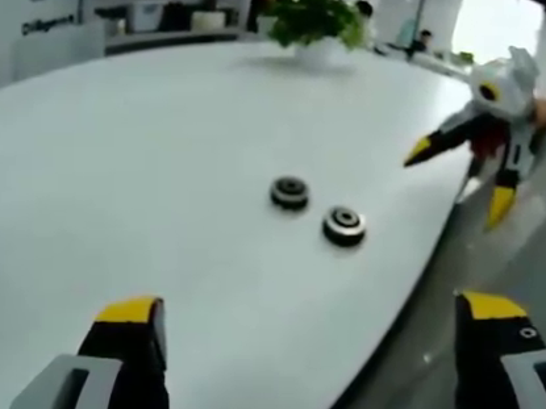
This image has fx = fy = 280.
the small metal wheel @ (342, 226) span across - 4 centimetres.
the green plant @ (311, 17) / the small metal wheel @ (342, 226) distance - 76 centimetres.
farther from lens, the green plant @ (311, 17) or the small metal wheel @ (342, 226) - The green plant.
